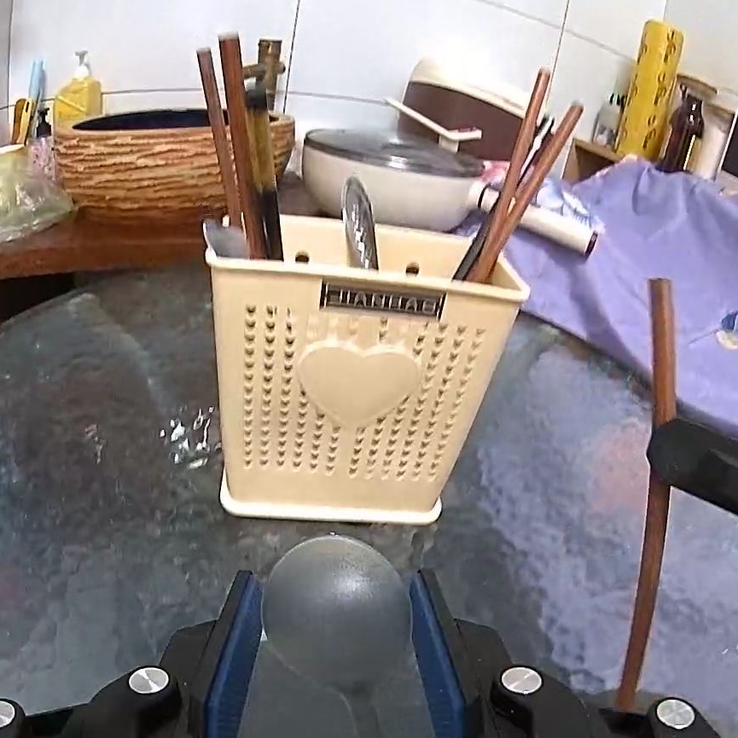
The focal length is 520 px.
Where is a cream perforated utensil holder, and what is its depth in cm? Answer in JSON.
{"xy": [366, 395], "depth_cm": 24.8}
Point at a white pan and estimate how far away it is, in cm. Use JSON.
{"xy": [392, 177], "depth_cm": 63.1}
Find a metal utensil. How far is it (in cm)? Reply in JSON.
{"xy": [362, 224], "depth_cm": 25.2}
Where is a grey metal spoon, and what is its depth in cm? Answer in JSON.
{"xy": [336, 621], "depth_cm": 11.4}
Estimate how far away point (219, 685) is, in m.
0.080
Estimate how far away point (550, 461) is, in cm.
38.0
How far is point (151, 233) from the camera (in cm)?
63.6
